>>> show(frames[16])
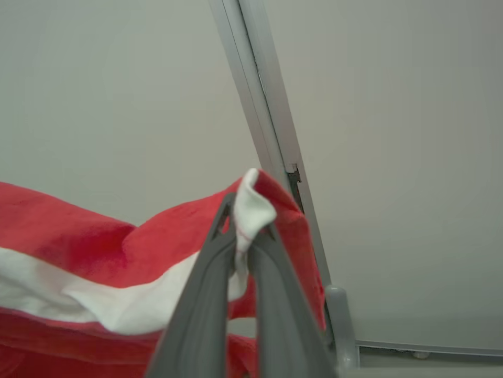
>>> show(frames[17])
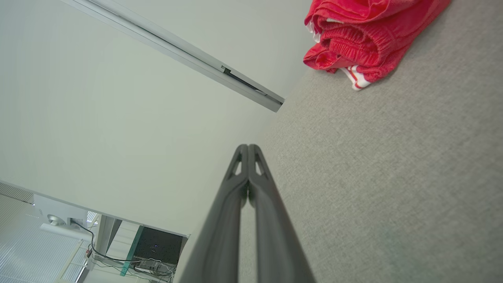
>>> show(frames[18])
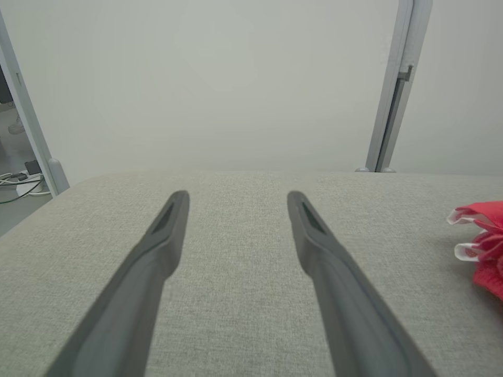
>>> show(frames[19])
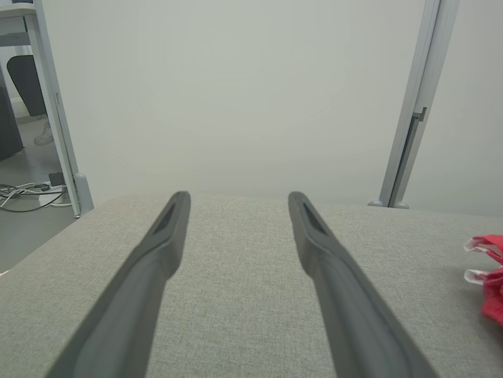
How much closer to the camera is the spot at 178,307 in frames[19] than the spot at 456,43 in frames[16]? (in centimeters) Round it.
6 cm.
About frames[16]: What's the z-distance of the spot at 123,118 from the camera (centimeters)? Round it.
~47 cm.
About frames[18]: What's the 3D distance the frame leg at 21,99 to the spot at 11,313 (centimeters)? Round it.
~83 cm.
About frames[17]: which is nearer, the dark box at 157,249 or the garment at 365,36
The garment.
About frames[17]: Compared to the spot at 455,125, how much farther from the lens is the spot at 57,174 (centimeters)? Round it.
~77 cm.
